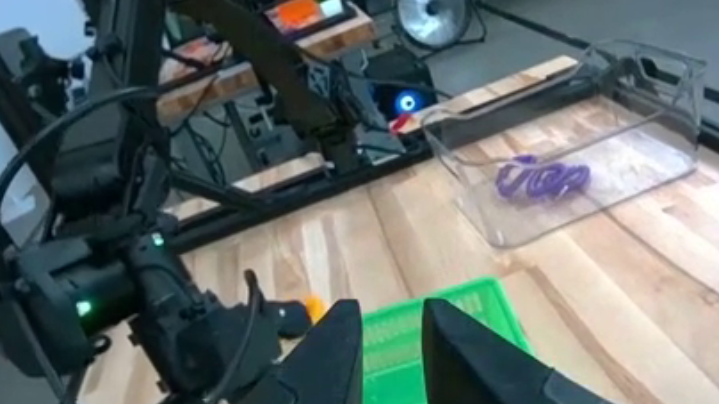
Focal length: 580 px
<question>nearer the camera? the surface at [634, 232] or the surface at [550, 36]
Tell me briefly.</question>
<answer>Going with the surface at [634, 232].</answer>
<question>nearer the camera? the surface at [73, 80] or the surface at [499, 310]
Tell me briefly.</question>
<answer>Going with the surface at [499, 310].</answer>
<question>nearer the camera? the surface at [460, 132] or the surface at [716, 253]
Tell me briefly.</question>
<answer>Going with the surface at [716, 253].</answer>
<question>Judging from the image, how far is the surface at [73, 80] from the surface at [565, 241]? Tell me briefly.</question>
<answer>About 1.872 m apart.</answer>
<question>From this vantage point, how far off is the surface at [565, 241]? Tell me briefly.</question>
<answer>Around 0.564 m.</answer>
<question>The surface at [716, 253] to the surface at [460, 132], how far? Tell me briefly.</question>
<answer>Roughly 0.387 m in a straight line.</answer>
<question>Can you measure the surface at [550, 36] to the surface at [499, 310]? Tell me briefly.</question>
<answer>Looks like 3.622 m.</answer>
